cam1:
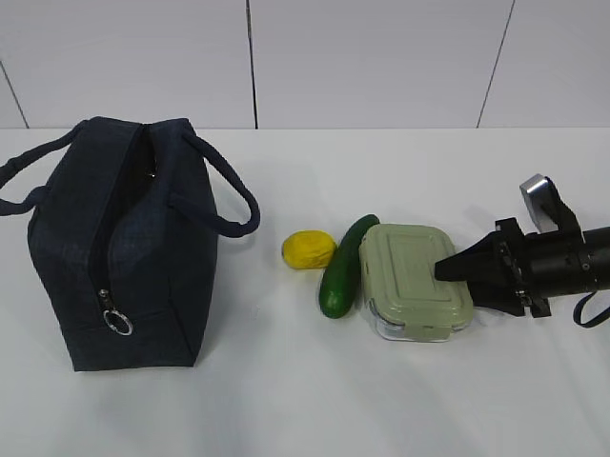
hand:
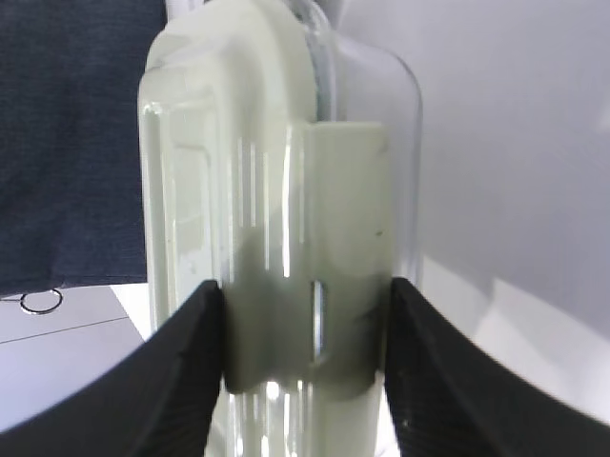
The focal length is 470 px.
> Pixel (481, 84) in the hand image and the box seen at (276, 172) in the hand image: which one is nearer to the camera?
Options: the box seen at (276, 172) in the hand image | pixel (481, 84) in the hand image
the box seen at (276, 172) in the hand image
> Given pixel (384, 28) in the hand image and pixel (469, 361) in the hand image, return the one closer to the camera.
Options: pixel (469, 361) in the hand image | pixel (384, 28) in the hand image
pixel (469, 361) in the hand image
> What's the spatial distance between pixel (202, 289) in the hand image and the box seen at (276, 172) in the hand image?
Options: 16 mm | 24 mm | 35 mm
35 mm
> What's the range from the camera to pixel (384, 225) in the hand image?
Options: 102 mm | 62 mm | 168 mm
102 mm
